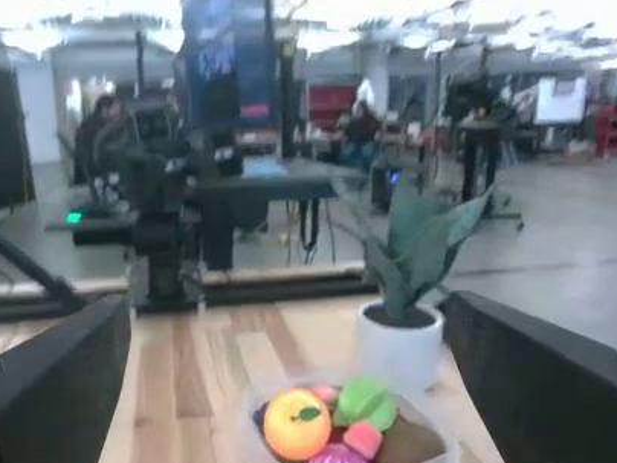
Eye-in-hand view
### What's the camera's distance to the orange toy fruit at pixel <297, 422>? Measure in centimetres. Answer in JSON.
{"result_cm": 37.7}

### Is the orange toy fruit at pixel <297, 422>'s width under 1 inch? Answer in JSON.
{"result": false}

